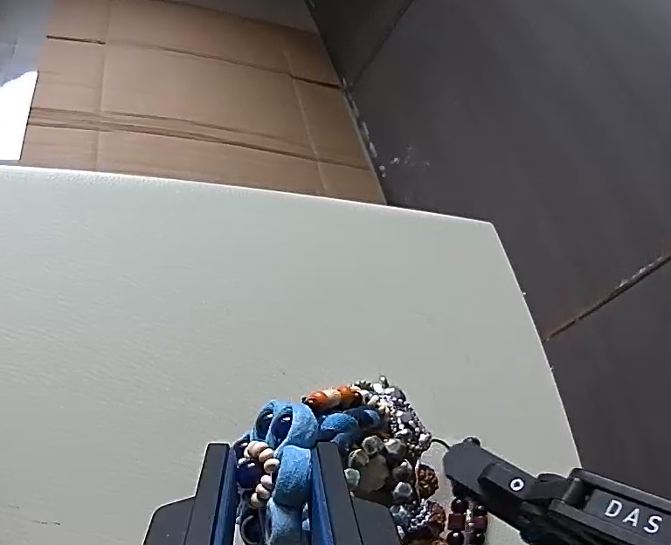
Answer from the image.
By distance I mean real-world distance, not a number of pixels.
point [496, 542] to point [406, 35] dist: 1016mm
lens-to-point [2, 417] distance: 165mm
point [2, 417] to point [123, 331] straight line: 62mm
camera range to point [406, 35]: 1038mm
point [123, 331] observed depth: 208mm
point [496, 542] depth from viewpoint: 240mm
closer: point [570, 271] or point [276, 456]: point [276, 456]
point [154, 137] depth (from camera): 879mm
